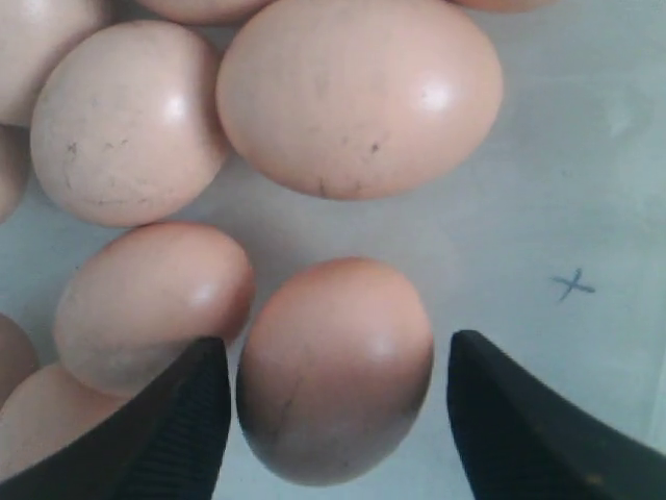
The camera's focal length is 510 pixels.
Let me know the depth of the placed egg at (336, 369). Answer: 3.9in or so.
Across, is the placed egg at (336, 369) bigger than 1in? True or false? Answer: True
